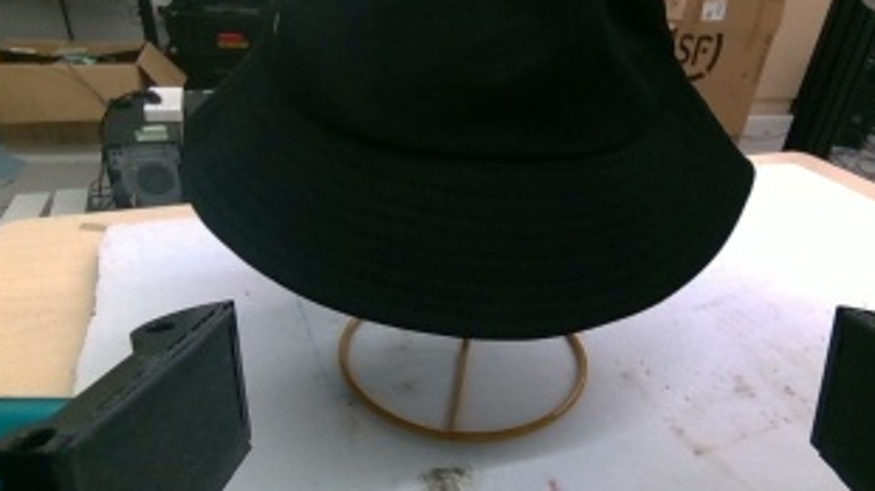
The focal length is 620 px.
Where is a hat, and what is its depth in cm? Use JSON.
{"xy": [467, 165], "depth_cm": 24.0}
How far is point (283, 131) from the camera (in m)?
0.260
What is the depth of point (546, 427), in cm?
35.2
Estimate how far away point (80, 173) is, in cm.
212.6
